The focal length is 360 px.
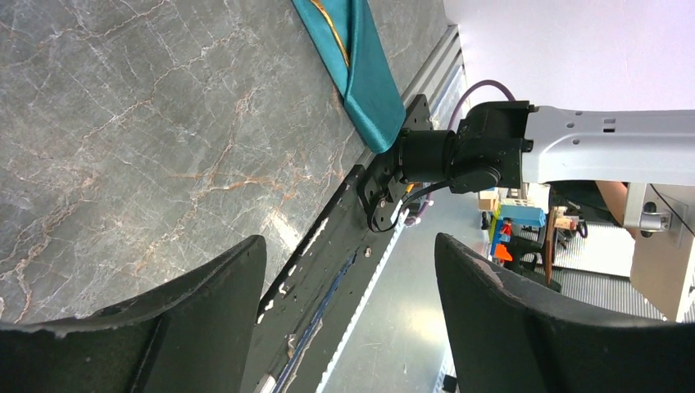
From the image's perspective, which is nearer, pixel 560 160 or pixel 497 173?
pixel 560 160

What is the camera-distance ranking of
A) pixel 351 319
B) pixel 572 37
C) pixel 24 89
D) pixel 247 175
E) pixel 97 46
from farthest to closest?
pixel 572 37, pixel 351 319, pixel 247 175, pixel 97 46, pixel 24 89

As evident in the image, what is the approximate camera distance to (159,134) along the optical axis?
7.73 inches

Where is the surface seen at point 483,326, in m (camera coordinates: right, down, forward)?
(0.034, 0.034, 0.093)

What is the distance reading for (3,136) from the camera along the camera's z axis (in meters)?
0.14

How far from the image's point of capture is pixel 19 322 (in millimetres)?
152

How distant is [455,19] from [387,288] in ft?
1.50

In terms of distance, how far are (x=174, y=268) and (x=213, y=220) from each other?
3.7 centimetres

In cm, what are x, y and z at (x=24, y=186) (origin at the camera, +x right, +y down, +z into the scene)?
(-14.1, -0.5, 15.0)

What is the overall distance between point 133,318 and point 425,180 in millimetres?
372

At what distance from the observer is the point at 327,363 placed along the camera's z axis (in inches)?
13.49

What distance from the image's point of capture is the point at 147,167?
19.2 centimetres

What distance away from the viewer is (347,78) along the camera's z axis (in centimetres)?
32.6

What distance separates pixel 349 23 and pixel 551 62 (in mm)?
429

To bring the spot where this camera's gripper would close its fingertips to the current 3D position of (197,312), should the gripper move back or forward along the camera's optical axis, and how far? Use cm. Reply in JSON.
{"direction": "back", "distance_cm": 6.6}

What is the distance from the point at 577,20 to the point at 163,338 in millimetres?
658

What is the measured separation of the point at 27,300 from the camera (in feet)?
0.51

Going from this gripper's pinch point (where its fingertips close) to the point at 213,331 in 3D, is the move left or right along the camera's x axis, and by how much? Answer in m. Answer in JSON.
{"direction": "left", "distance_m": 0.035}

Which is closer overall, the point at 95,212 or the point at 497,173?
the point at 95,212

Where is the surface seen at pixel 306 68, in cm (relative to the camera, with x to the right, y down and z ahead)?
(-3.8, -10.8, 29.4)

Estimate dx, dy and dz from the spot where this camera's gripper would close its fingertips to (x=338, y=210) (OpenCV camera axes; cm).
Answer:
(-1.2, -0.7, 19.5)

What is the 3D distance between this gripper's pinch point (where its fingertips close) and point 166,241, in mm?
120

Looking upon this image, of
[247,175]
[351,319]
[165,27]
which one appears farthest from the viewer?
[351,319]

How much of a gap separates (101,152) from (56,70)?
39 millimetres

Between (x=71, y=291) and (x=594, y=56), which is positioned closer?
(x=71, y=291)

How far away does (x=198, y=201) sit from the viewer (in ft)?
0.72

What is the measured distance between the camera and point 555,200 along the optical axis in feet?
4.20
